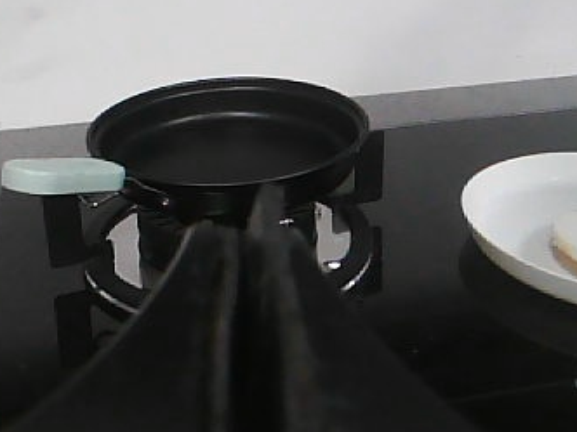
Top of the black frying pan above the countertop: 12 cm
